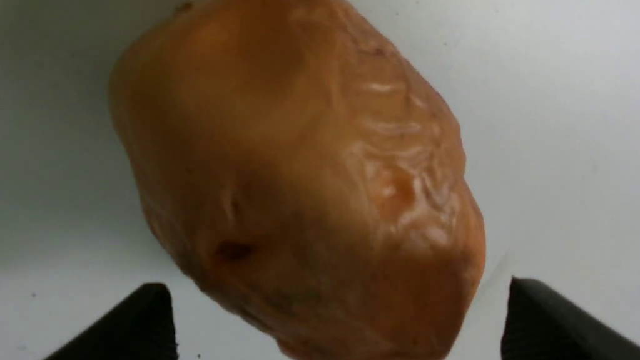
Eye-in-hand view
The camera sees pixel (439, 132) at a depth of 10.6 cm.
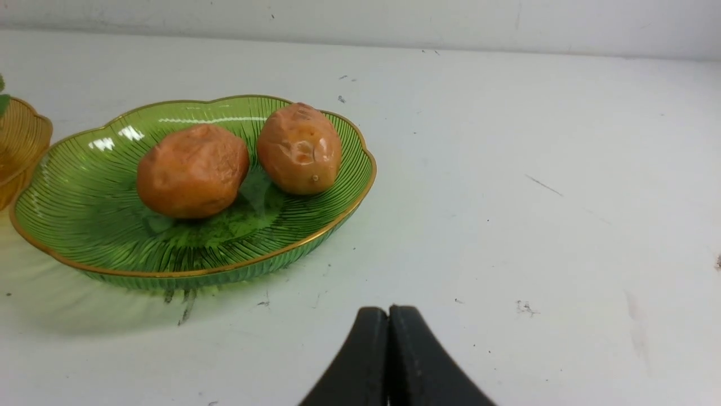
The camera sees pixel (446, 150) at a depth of 48.5 cm.
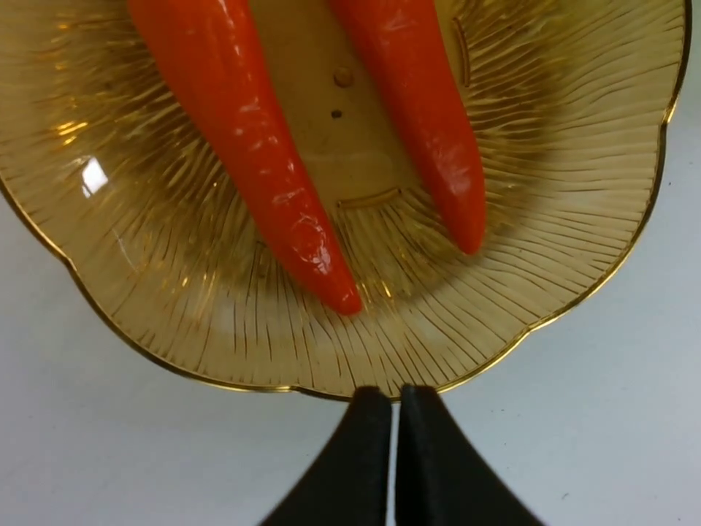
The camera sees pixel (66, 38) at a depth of 23.8 cm.
